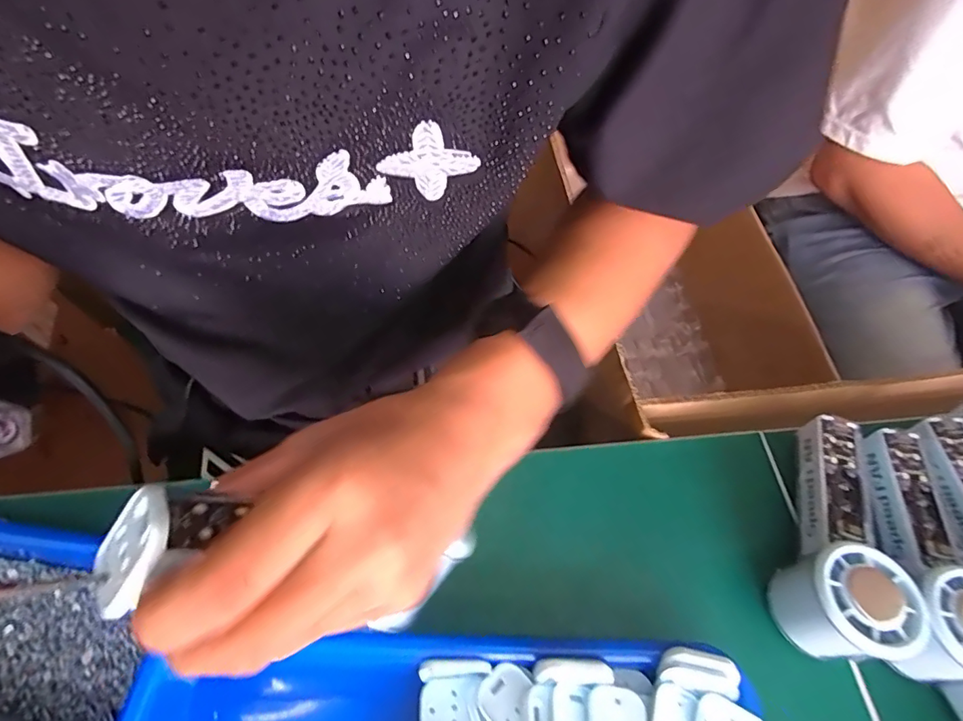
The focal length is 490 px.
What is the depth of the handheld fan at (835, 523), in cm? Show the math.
Edges: (806, 423), (896, 661)
Physical size ≈ 16.2 cm
Apparent size = √((896 - 806)² + (661 - 423)²) = 254 px
Distance = focal length · physical size / apparent size = 490 · 16.2 / 254 = 31.3 cm
